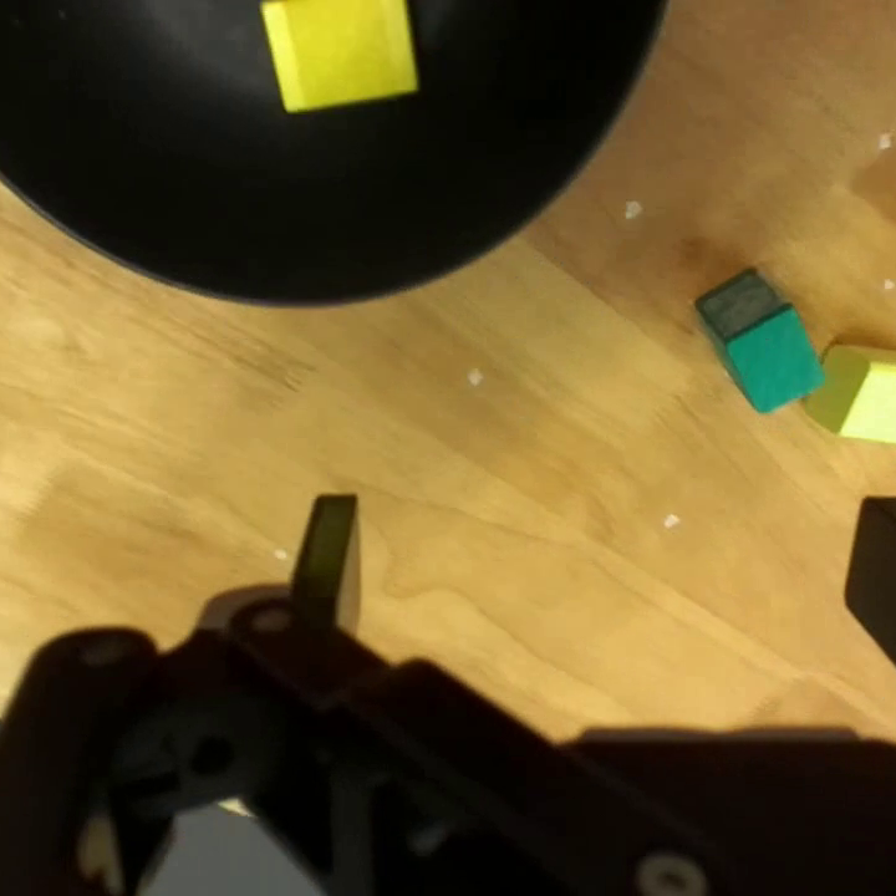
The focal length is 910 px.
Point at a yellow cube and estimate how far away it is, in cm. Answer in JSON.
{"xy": [340, 50], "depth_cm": 23.0}
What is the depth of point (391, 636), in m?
0.388
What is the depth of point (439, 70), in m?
0.261
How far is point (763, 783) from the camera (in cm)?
8.9
